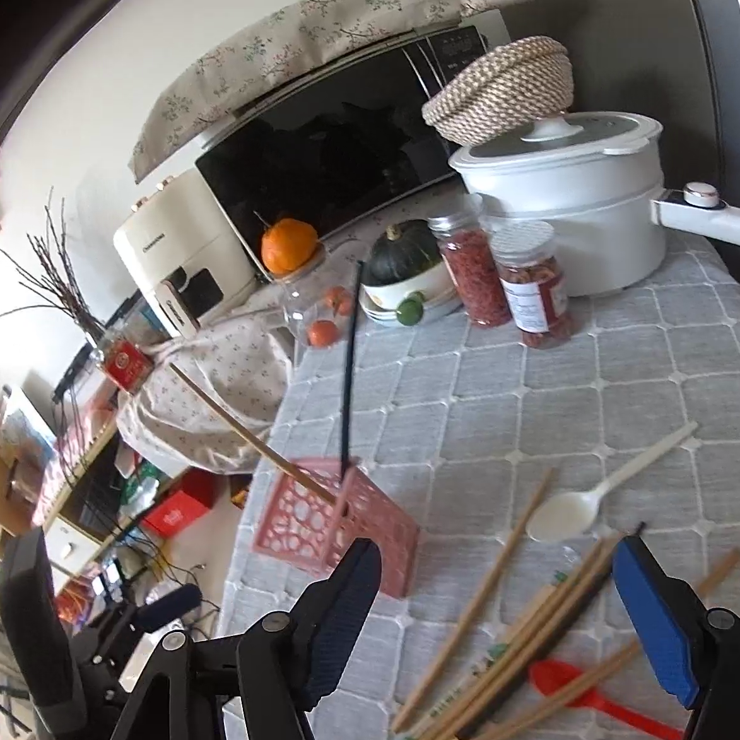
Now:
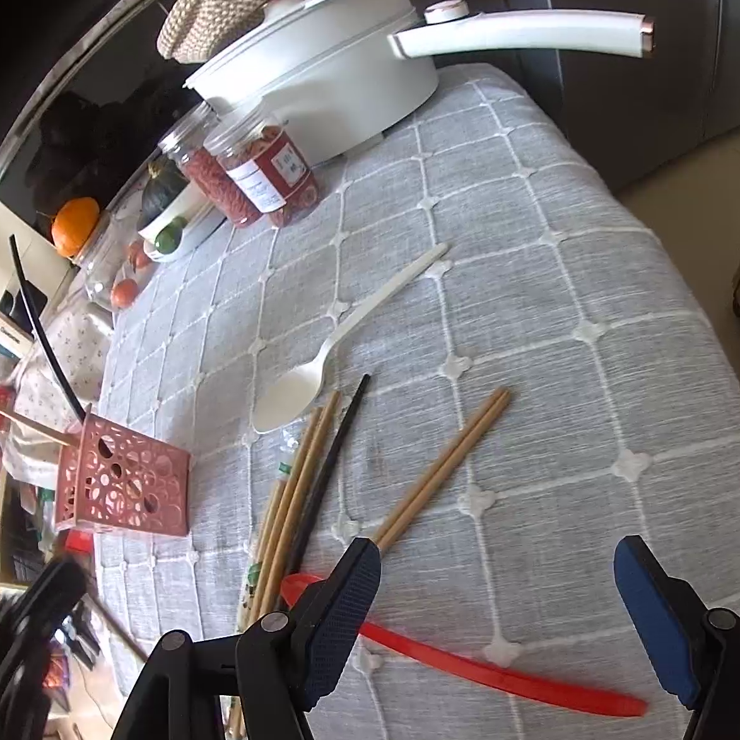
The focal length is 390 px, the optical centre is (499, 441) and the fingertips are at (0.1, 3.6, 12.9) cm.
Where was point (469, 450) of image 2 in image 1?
[709, 588]
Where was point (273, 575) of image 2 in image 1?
[524, 658]
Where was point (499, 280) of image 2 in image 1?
[736, 465]
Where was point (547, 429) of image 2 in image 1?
out of view
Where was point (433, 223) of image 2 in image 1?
[684, 399]
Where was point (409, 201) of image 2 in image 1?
[661, 370]
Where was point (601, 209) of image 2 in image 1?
out of view
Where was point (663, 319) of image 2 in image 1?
out of view
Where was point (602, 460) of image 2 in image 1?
out of view
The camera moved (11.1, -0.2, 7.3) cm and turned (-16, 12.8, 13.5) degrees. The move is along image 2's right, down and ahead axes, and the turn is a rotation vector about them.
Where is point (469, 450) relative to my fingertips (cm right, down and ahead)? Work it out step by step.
Match in image 1: (709, 588)
Lens distortion: too large to triangulate
Depth by eye ≈ 18.2 cm
Right of the camera = (x - centre x) * depth / focal length = (469 - 499) * 18.2 / 390 = -1.4 cm
Down from the camera = (y - centre y) * depth / focal length = (450 - 441) * 18.2 / 390 = 0.4 cm
From the fingertips = (right, down, depth) - fingertips = (-1.4, 0.4, 18.2) - (0.1, 3.6, 12.9) = (-1.5, -3.2, 5.3) cm
Between the fingers? no
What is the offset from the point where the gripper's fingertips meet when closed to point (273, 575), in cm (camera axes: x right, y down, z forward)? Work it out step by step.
Match in image 1: (524, 658)
Lens distortion: too large to triangulate
Depth by eye ≈ 18.0 cm
Right of the camera ≈ -12.5 cm
Down from the camera ≈ 7.4 cm
From the fingertips = (right, down, depth) - fingertips = (-12.5, 7.4, 18.0) - (0.1, 3.6, 12.9) = (-12.6, 3.8, 5.1) cm
Between the fingers? no
